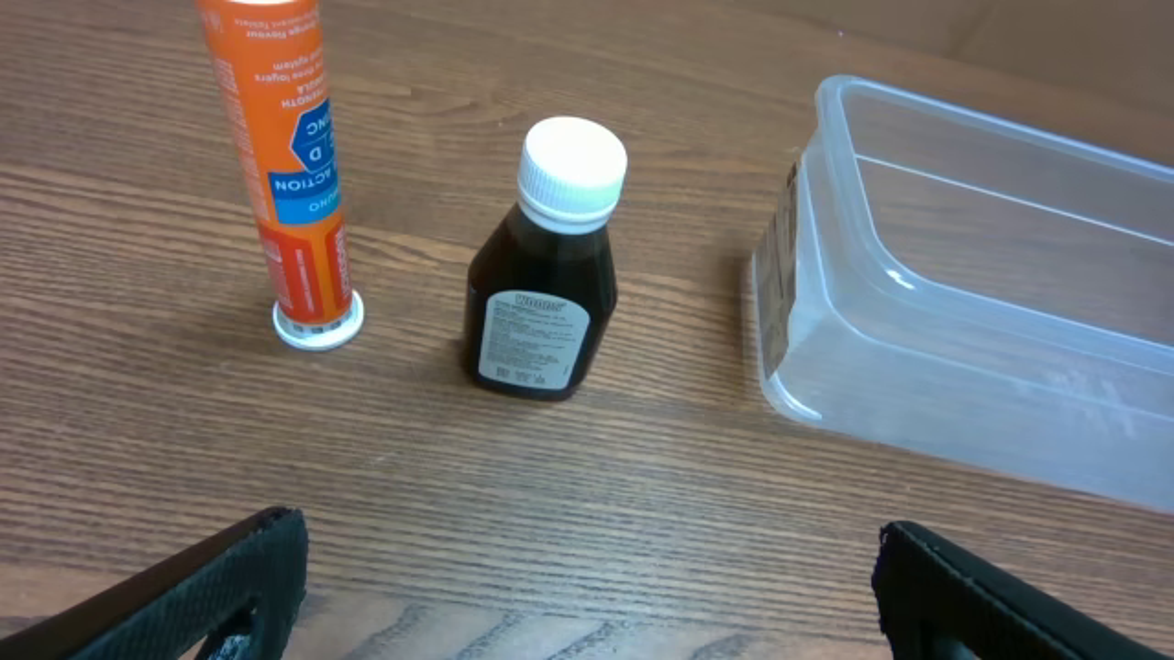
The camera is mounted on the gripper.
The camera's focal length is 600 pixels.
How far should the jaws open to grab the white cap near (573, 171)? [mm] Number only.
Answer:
28
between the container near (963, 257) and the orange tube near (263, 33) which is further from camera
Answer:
container
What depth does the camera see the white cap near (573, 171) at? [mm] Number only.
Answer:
159
